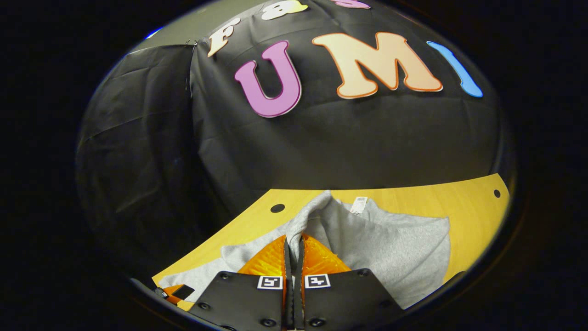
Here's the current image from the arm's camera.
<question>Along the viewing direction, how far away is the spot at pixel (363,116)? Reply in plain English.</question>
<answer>Maybe 16.0 inches.</answer>
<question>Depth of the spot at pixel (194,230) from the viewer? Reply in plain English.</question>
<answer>27.9 inches, roughly.</answer>
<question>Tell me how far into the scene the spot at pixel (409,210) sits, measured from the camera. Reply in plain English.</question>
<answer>12.2 inches or so.</answer>
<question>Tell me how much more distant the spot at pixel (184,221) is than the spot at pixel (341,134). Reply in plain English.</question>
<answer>It's 7.6 inches farther away.</answer>
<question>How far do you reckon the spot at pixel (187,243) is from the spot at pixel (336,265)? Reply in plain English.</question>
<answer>They're about 40.4 inches apart.</answer>
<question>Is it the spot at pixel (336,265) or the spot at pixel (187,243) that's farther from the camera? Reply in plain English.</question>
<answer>It would be the spot at pixel (187,243).</answer>
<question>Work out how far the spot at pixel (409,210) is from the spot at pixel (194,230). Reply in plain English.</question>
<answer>~42.9 inches</answer>
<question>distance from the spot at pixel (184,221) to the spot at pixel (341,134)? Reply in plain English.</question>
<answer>About 38.6 inches, straight-line.</answer>
